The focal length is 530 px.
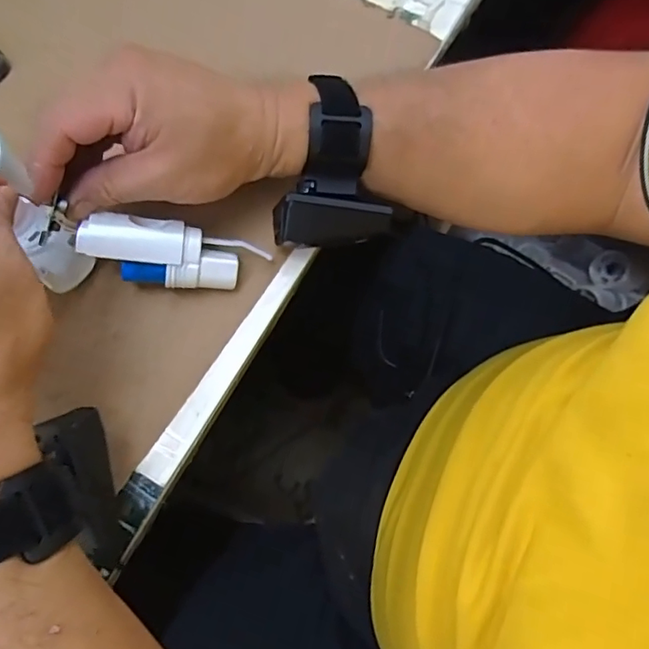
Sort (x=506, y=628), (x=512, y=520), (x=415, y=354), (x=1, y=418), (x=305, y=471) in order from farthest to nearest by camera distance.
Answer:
(x=305, y=471), (x=415, y=354), (x=512, y=520), (x=506, y=628), (x=1, y=418)

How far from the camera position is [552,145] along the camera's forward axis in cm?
30.0

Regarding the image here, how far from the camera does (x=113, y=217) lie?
0.950 feet

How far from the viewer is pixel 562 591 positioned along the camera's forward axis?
0.225 metres

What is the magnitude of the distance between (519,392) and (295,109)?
21.1cm

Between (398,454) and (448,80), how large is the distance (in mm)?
283

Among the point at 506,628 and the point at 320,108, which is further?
the point at 320,108

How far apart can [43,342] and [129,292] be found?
10.6 centimetres

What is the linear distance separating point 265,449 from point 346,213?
2.492ft

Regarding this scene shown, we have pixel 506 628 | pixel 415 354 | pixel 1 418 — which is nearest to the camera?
pixel 1 418

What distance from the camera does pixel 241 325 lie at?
1.084ft

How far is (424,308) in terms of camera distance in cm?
51.3

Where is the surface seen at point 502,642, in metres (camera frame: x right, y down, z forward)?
(0.075, 0.137, 0.235)

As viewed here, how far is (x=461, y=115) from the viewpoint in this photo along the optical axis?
299mm

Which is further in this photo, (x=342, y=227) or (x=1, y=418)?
(x=342, y=227)

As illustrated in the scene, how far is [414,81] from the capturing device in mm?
311

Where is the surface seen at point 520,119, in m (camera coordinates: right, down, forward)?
(0.105, -0.112, 0.298)

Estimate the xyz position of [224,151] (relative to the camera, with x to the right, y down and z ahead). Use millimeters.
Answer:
(-53, -91, 273)

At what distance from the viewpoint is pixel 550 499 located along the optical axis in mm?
261

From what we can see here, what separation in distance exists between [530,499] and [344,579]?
216mm

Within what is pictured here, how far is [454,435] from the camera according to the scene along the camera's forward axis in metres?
0.366

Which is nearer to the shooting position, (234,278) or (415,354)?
(234,278)

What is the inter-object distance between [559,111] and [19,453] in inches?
12.37
